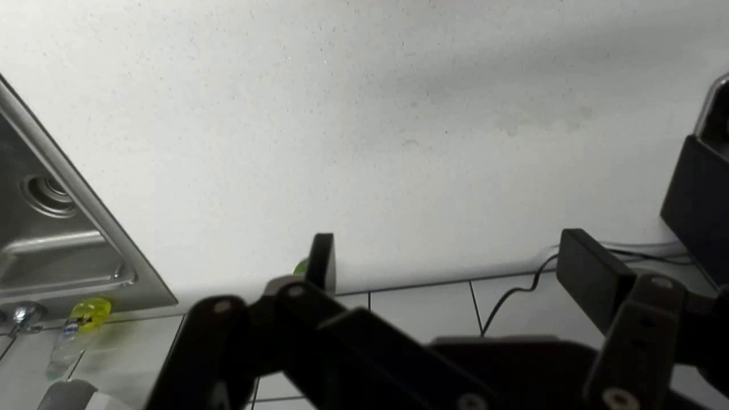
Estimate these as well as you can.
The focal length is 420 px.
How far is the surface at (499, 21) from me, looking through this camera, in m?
I'd say 0.511 meters.

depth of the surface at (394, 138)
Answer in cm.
It's 61.8 centimeters away.

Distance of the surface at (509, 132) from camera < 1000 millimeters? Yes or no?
Yes

